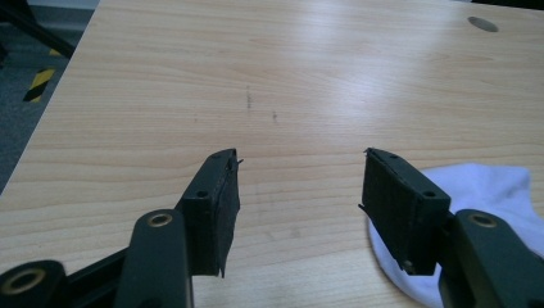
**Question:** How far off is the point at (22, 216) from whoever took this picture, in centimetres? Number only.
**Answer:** 15.3

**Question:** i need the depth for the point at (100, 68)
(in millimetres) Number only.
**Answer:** 237

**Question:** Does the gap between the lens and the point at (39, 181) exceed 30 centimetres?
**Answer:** No

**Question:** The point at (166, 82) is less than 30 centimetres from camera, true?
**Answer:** Yes

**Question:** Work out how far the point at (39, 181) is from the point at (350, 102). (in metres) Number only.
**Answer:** 0.243

